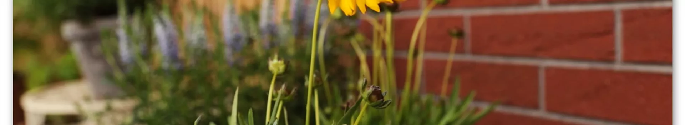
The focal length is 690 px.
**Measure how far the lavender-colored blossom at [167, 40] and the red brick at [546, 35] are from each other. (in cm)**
About 54.9cm.

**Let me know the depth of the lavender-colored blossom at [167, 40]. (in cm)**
About 103.9cm.

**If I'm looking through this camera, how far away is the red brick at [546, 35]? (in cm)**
About 92.1cm.

